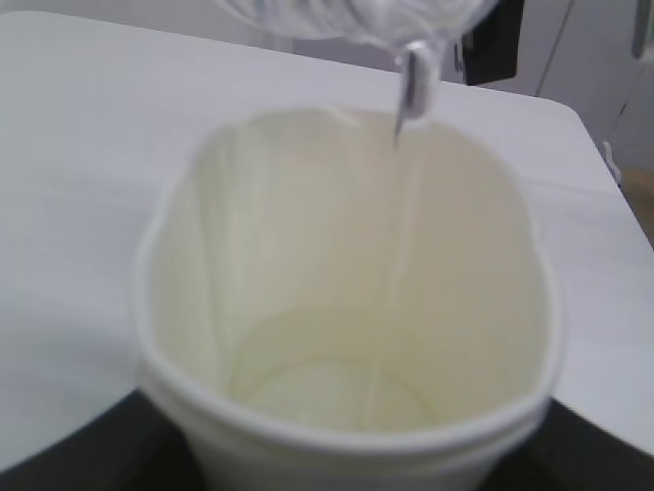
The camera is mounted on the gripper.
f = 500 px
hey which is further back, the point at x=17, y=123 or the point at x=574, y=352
point at x=17, y=123
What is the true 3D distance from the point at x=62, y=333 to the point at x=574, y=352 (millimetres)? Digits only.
211
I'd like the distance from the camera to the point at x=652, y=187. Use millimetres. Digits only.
1377
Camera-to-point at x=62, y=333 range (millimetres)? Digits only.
197
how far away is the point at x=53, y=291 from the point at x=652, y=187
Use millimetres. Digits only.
1538
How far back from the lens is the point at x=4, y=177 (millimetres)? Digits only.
277
